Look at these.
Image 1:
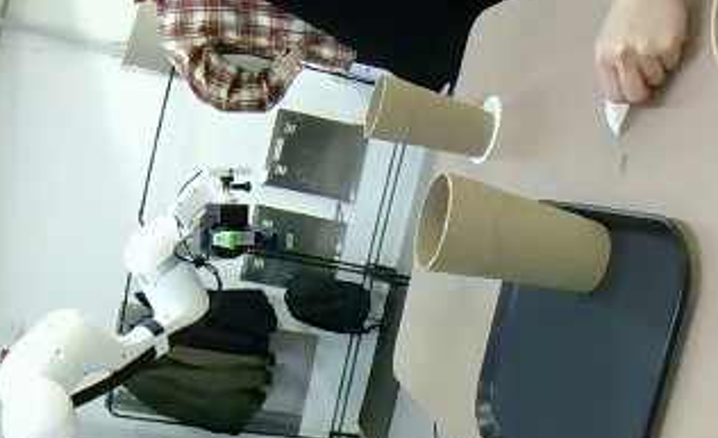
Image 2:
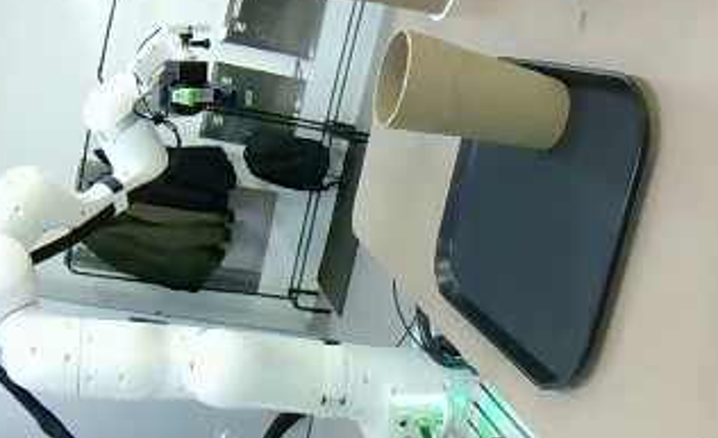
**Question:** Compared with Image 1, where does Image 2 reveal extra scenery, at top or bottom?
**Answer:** bottom

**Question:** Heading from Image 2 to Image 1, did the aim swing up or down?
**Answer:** up

